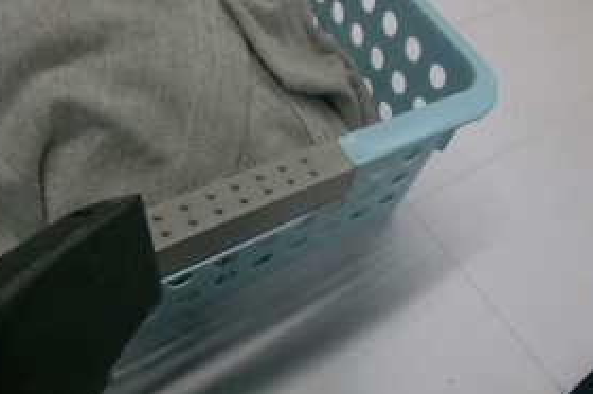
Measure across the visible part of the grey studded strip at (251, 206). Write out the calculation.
Actual size ≈ 1.6 cm
Edges: (239, 174), (262, 234)
Size in pixels = √((262 − 239)² + (234 − 174)²) = 64 px
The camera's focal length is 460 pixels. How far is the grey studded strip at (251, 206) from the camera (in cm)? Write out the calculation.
Distance = focal length × actual size / size in pixels = 460 × 1.6 / 64 = 11.5 cm
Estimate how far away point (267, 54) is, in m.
0.18
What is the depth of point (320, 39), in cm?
20.0
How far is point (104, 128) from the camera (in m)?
0.15
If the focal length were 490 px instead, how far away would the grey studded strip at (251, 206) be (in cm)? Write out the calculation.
Distance = focal length × actual size / size in pixels = 490 × 1.6 / 64 = 12.2 cm
